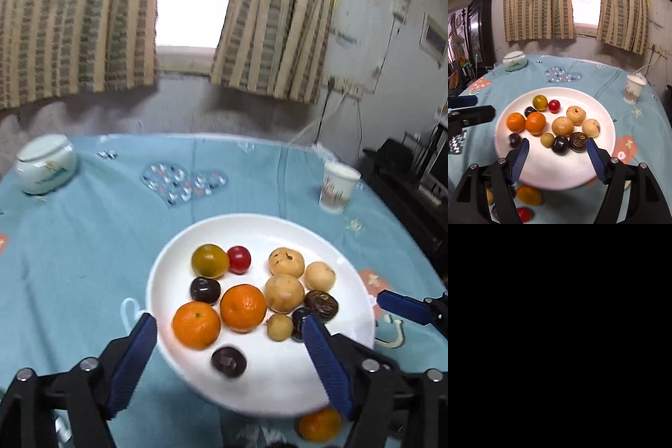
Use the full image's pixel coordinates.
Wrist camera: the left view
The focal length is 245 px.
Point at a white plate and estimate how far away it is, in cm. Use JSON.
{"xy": [269, 389], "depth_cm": 19.8}
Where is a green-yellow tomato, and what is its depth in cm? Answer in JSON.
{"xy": [210, 260], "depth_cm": 26.0}
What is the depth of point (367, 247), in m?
0.366
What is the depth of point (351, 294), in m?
0.278
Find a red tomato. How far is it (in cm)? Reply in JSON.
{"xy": [239, 259], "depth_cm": 28.0}
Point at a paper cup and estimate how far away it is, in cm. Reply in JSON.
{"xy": [338, 187], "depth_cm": 39.3}
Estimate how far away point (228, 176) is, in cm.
45.8
